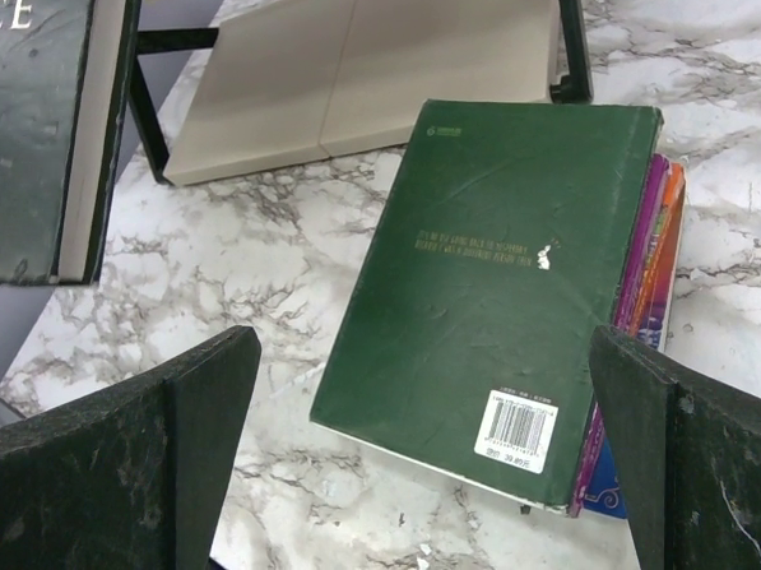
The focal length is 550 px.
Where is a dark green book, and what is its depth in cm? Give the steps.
Location: (458, 379)
Opposite edges: (437, 469), (525, 103)
Apparent size = √((525 − 437)² + (469 − 103)²) = 376 px
True size ≈ 21.5 cm
Depth = focal length × true size ÷ apparent size = 550 × 21.5 ÷ 376 = 31.4 cm
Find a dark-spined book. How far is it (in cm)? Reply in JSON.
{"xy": [18, 24], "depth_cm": 20.7}
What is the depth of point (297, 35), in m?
0.639
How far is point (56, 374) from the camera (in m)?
0.627
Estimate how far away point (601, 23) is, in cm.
48.3
